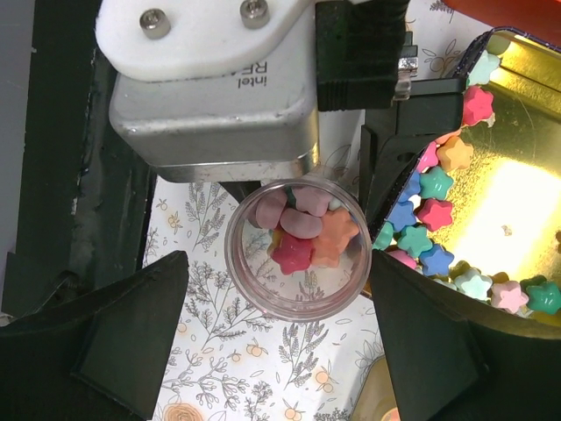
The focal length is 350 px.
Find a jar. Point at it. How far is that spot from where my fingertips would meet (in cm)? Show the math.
Where the fingertips would meet: at (277, 258), depth ≈ 14.9 cm
Jar: at (312, 294), depth ≈ 18.1 cm
Forward = object depth - fingertip depth = 18.1 - 14.9 = 3.2 cm
Right of the fingertips ≈ 1.8 cm
Down from the fingertips ≈ 2.3 cm
Distance = √(forward² + right² + down²) = √(3.2² + 1.8² + 2.3²) = 4.3 cm
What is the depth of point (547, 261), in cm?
24.5
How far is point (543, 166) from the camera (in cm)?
23.4
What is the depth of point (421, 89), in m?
0.114
